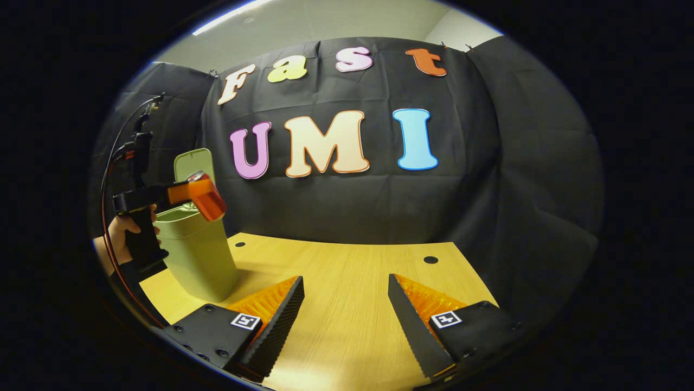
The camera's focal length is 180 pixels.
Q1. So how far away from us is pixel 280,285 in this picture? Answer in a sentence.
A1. Looking through the camera, pixel 280,285 is about 4.8 in away.

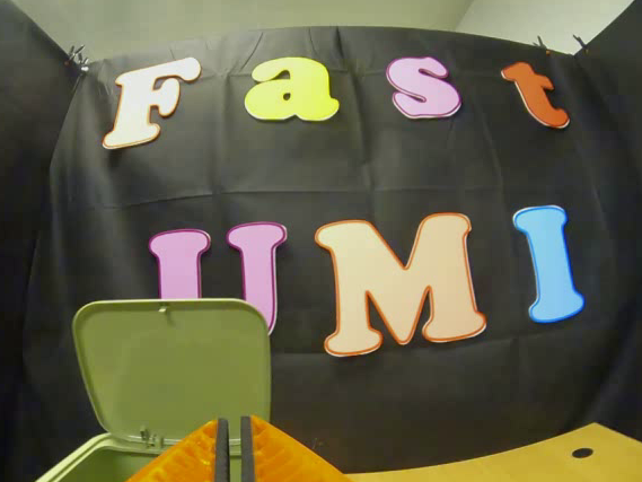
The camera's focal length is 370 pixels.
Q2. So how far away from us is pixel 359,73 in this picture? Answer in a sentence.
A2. Looking through the camera, pixel 359,73 is about 32.0 in away.

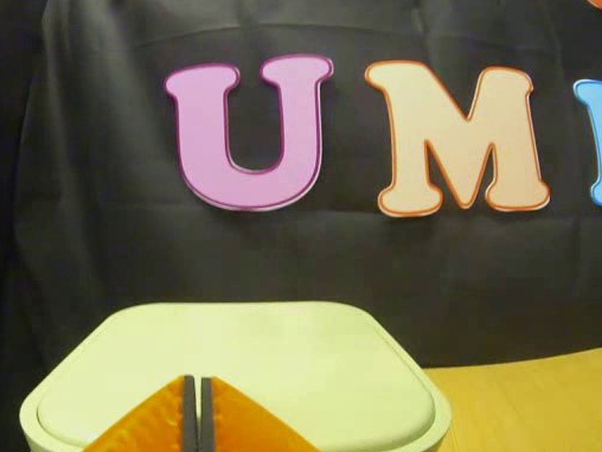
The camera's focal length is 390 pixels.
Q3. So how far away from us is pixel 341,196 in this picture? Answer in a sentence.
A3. Looking through the camera, pixel 341,196 is about 24.8 in away.

